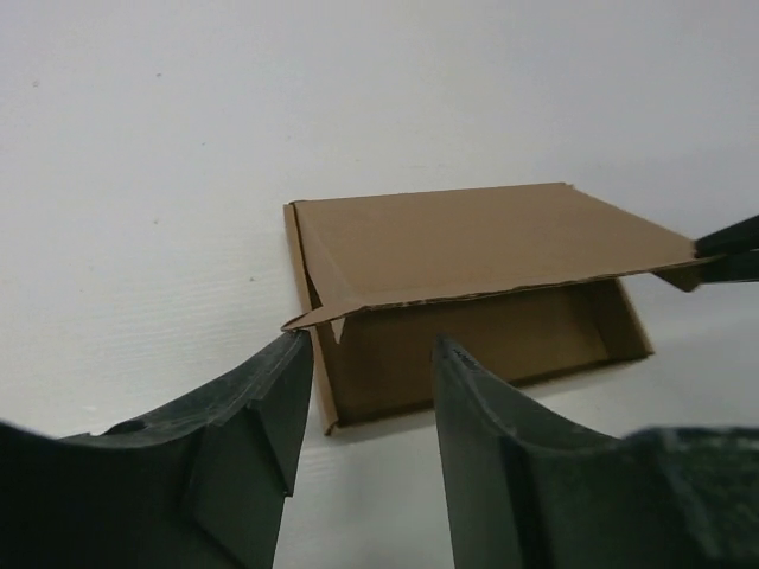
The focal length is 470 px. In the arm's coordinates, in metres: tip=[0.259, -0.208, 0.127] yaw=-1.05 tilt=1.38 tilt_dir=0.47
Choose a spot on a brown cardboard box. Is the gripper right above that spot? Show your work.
Brown cardboard box: pixel (504, 269)
Spot straight below the gripper: (330, 416)
Gap right in the picture: about 0.056 m
Gap up in the picture: about 0.039 m
Picture right, in the arm's axes = (cos(yaw), sin(yaw)) = (cos(-1.05), sin(-1.05)) = (0.498, -0.867)
Picture up, in the arm's axes = (-sin(yaw), cos(yaw)) = (0.867, 0.498)
Move = gap right * picture right + gap up * picture up = 0.056 * (0.498, -0.867) + 0.039 * (0.867, 0.498) = (0.062, -0.029) m
Target = tip + move = (0.259, -0.208) + (0.062, -0.029) = (0.321, -0.237) m
Length of the move = sqrt(0.062^2 + (-0.029)^2) = 0.068 m
Lined up (within 0.02 m)? 0.068 >= 0.02, so no
